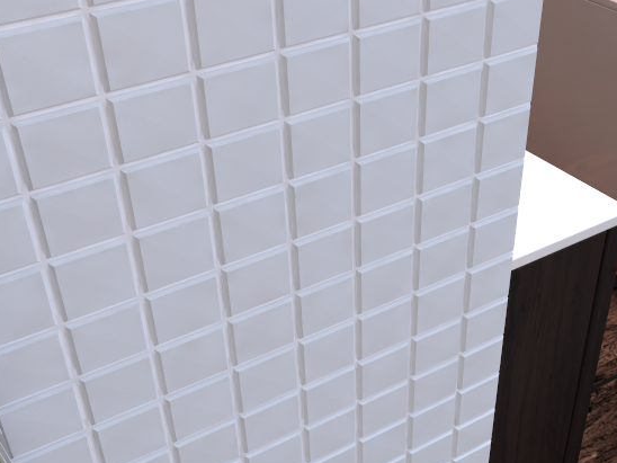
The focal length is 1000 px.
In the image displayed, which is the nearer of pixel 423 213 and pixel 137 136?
pixel 137 136

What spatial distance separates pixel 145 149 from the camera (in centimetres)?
22

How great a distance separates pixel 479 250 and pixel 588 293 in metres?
0.57

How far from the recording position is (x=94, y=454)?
27 cm

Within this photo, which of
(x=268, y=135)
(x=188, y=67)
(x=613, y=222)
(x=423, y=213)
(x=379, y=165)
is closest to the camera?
(x=188, y=67)

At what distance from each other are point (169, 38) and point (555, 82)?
6.13ft

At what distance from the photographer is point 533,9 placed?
0.86 ft

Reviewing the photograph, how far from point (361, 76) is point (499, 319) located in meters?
0.12

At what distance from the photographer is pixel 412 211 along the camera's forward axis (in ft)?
0.92

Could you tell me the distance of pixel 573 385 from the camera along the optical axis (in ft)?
3.00

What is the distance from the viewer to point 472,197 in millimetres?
293

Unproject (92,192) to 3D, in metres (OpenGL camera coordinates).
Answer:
(-0.05, 0.01, -0.22)

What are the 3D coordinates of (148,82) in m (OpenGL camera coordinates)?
(-0.03, 0.03, -0.21)

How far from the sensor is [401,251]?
0.29m

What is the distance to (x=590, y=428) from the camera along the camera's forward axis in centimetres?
181

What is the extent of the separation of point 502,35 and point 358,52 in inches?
1.8

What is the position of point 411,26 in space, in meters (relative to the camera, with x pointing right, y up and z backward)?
(0.03, 0.05, -0.24)

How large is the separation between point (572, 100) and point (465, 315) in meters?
1.73

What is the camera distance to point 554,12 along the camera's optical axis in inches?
75.4

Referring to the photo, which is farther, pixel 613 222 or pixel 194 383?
pixel 613 222

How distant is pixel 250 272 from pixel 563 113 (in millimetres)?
1841

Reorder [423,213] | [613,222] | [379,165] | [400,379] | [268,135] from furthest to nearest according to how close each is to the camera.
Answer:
1. [613,222]
2. [400,379]
3. [423,213]
4. [379,165]
5. [268,135]

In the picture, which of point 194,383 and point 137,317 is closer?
point 137,317
